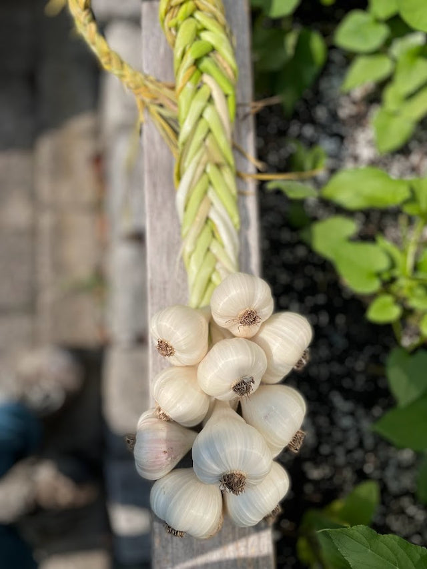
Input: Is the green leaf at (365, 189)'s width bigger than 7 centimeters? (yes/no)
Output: no
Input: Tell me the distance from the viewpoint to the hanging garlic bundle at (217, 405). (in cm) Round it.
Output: 65
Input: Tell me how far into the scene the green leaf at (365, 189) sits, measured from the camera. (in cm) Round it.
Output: 91
